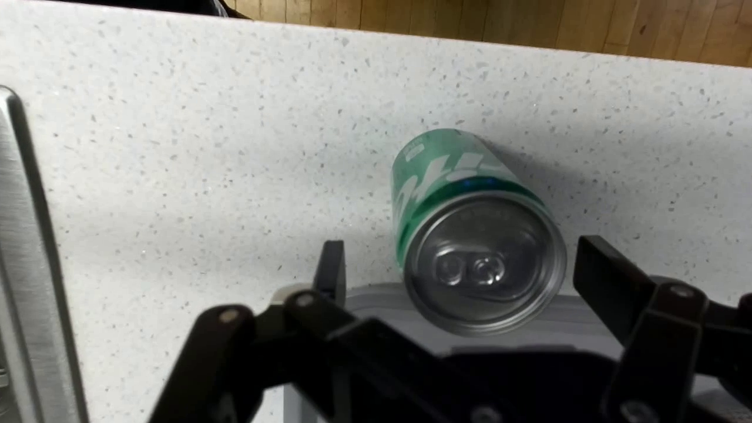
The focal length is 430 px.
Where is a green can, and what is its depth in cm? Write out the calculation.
Location: (482, 251)
Endpoints: (399, 267), (536, 196)
Size in the image = √((536 - 399)² + (267 - 196)²) = 154 px
Actual size ≈ 4.9 cm
Depth = focal length × actual size / size in the image = 430 × 4.9 / 154 = 13.7 cm
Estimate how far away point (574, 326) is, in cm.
26.9
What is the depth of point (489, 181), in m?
0.138
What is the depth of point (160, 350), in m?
0.278
